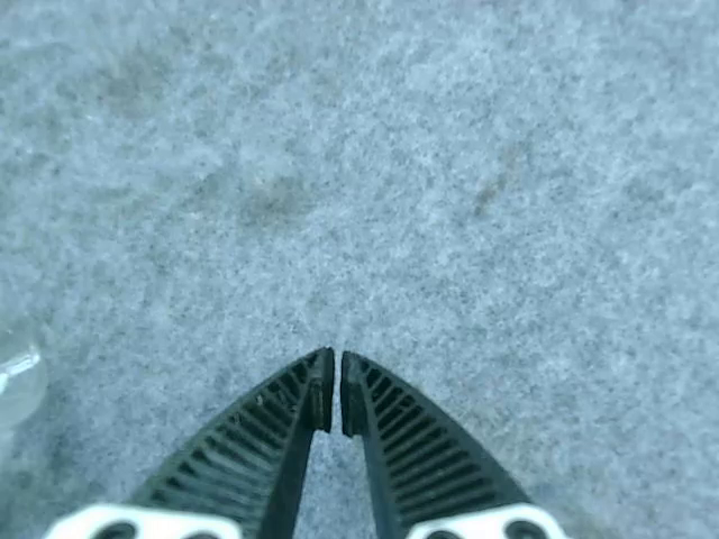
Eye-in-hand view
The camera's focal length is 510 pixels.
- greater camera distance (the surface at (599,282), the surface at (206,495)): the surface at (599,282)
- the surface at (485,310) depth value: 137 millimeters
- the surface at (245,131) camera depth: 147 millimeters
